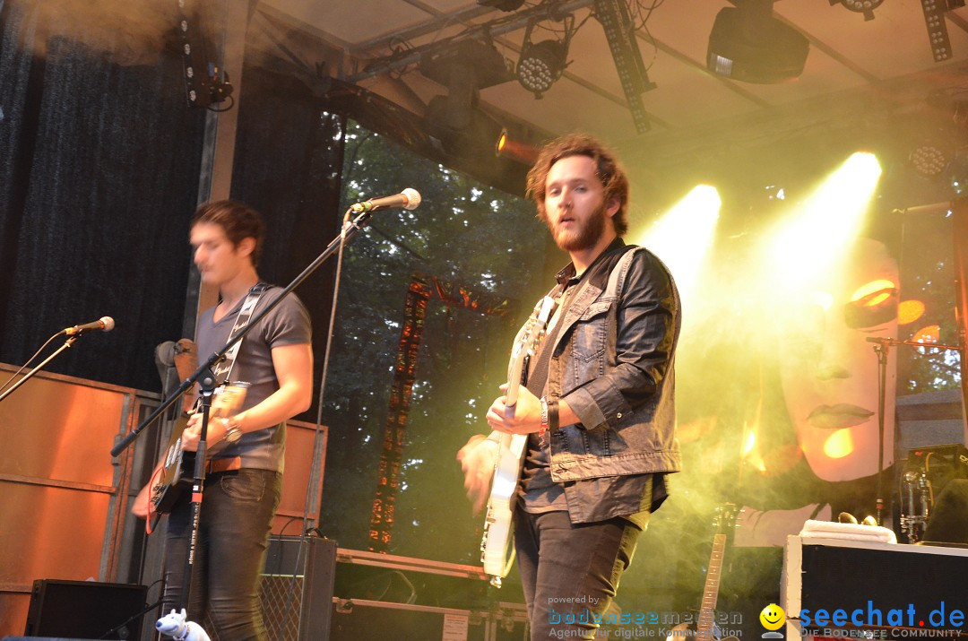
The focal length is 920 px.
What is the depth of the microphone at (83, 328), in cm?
394.1
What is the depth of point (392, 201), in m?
3.025
